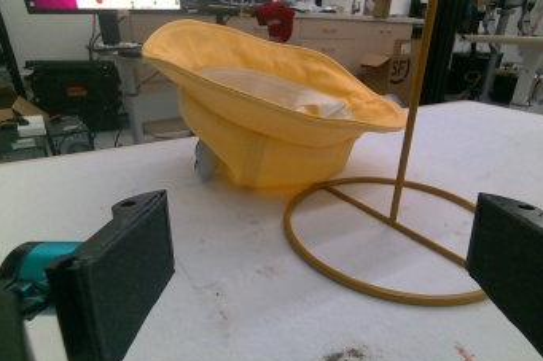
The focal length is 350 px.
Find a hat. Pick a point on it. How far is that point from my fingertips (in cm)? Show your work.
Where the fingertips would meet: pixel (314, 213), depth ≈ 11.4 cm
Hat: pixel (279, 26), depth ≈ 163.8 cm
Ahead = object depth - fingertip depth = 163.8 - 11.4 = 152.4 cm
Right of the fingertips ≈ -3.8 cm
Down from the fingertips ≈ -79.2 cm
Total distance = sqrt(ahead^2 + right^2 + down^2) = sqrt(152.4^2 + (-3.8)^2 + (-79.2)^2) = 171.8 cm
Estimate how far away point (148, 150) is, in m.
0.387
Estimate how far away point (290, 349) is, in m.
0.158
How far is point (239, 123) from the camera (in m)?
0.241
